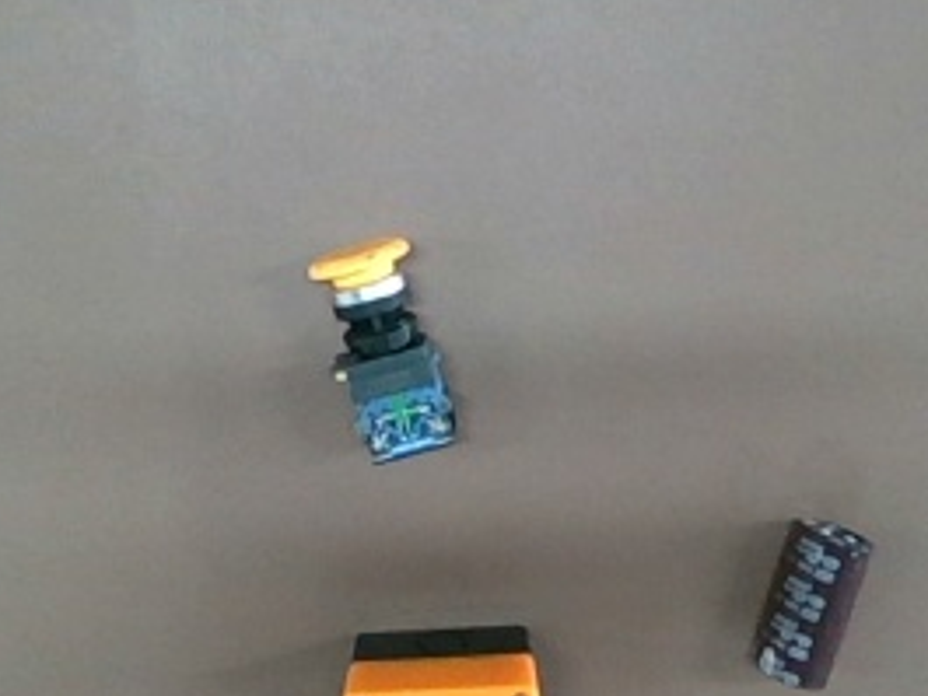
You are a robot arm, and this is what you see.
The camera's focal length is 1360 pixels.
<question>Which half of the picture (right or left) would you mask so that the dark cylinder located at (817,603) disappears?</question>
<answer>right</answer>
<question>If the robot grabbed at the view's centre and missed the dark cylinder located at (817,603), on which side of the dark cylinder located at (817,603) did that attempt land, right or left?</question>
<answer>left</answer>
